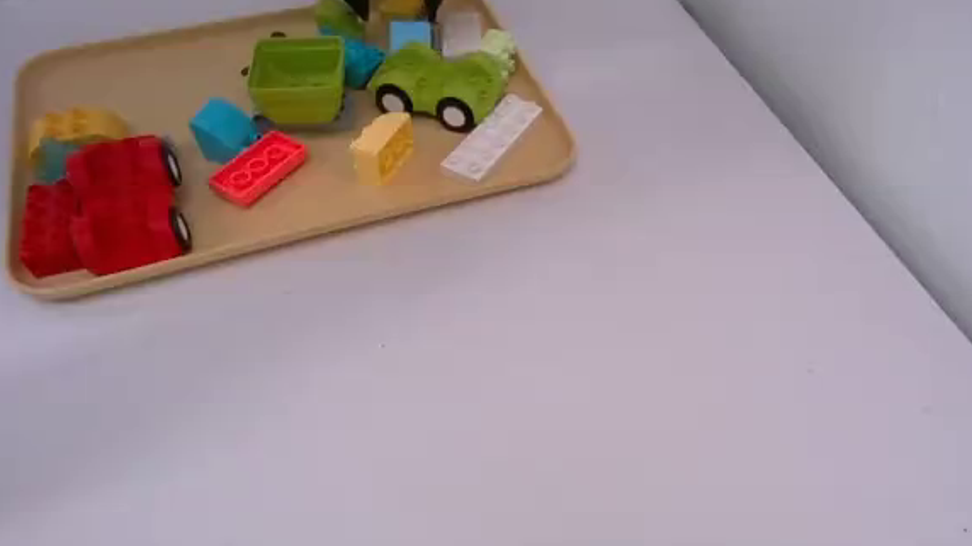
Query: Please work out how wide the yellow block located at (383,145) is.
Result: Around 34 mm
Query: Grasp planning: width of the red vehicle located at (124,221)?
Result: Around 92 mm
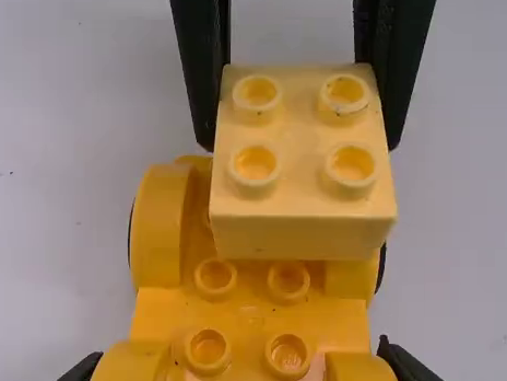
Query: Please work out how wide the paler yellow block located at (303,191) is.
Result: Around 31 mm
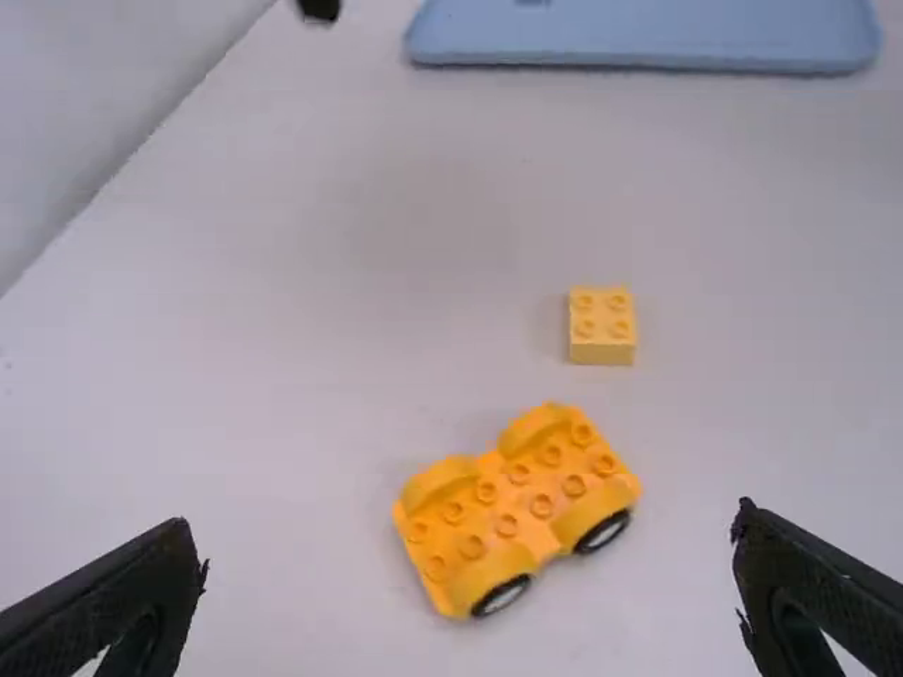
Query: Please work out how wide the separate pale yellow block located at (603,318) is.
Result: Around 32 mm
